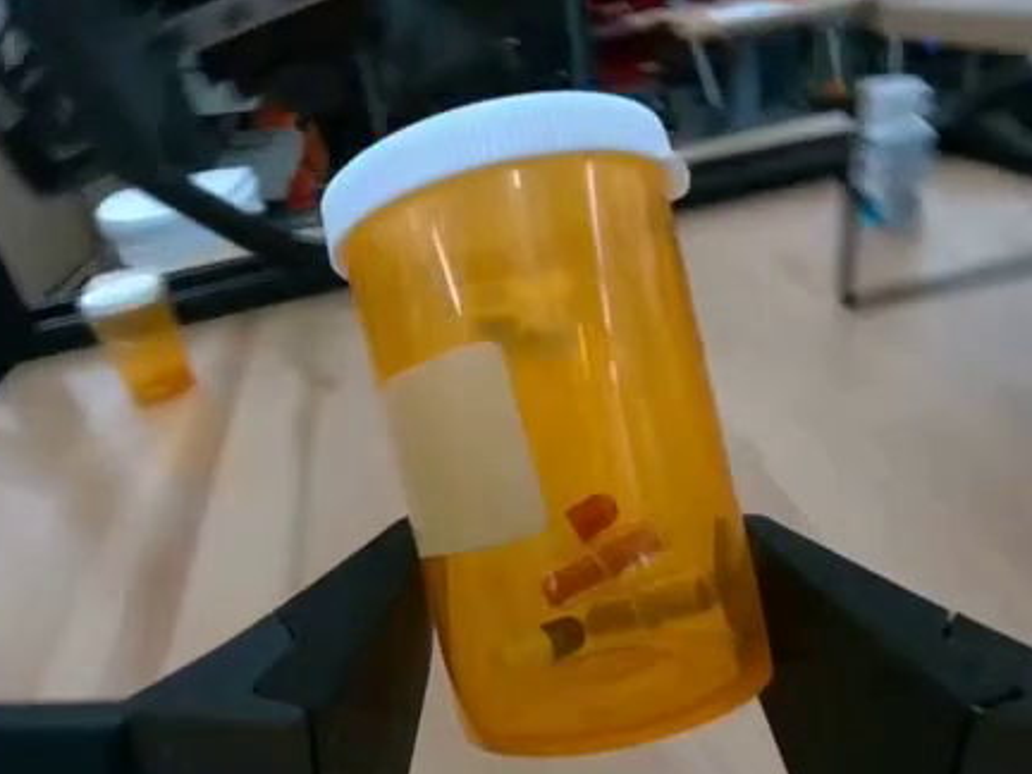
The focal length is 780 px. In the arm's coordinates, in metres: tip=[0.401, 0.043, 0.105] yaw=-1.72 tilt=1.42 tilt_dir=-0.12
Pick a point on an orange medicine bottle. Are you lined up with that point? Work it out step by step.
Orange medicine bottle: at (498, 213)
Spot straight below the gripper: (581, 544)
Gap right in the image ≈ -0.002 m
Gap up in the image ≈ -0.002 m
Image right, in the arm's axes = (cos(yaw), sin(yaw)) = (cos(-1.72), sin(-1.72)) = (-0.149, -0.989)
Image up, in the arm's axes = (-sin(yaw), cos(yaw)) = (0.989, -0.149)
Move = gap right × image right + gap up × image up = -0.002 × (-0.149, -0.989) + (-0.002) × (0.989, -0.149) = (-0.002, 0.002) m
Goal = tip + move = (0.401, 0.043) + (-0.002, 0.002) = (0.399, 0.045) m
Length of the move = √((-0.002)² + 0.002²) = 0.003 m
Lined up (within 0.02 m)? 0.003 < 0.02, so yes
